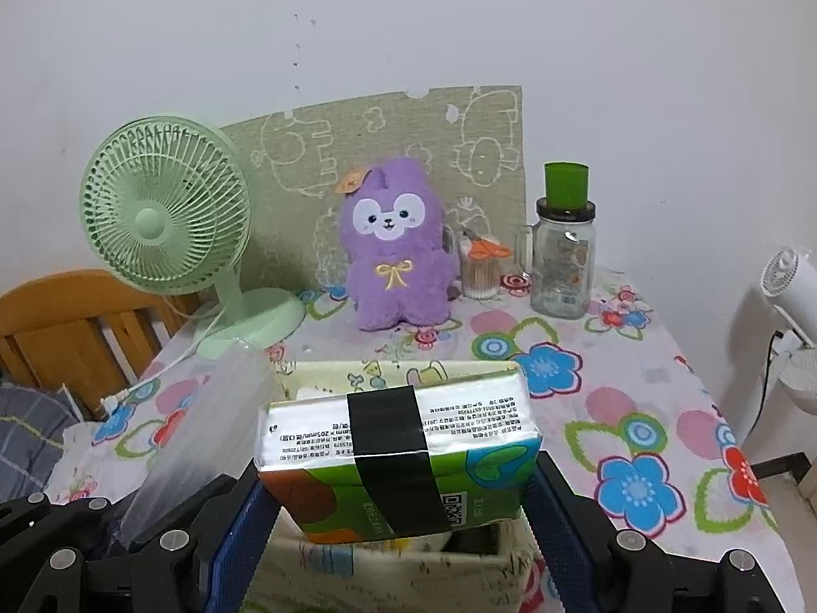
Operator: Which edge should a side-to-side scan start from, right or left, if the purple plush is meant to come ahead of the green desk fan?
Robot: right
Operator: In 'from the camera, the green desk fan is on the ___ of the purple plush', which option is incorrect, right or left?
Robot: right
